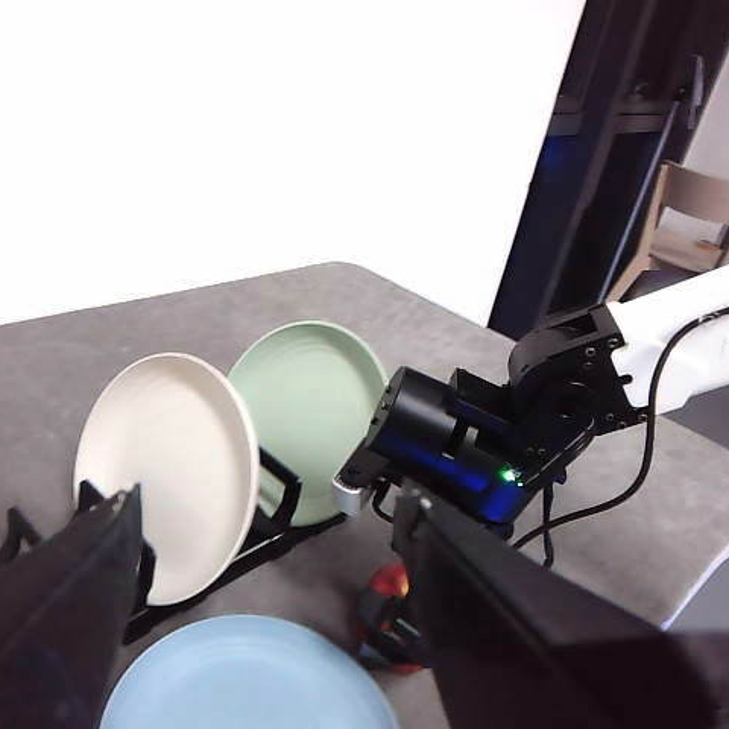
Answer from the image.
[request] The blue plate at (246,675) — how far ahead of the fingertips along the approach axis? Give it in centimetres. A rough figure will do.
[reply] 29 centimetres.
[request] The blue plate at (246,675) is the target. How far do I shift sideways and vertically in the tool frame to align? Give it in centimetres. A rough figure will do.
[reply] Go 2 centimetres to the left and 32 centimetres down.
